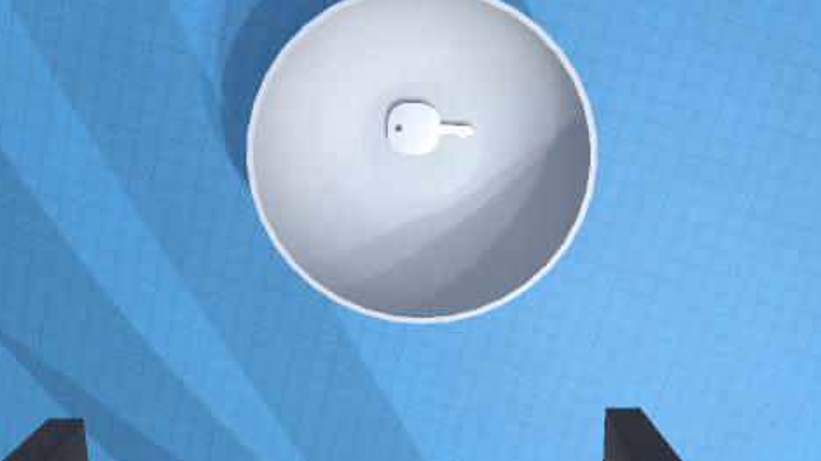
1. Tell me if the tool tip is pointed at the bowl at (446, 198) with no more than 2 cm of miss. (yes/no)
No.
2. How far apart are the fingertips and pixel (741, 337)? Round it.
37 cm.
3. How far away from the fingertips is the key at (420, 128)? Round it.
28 cm.
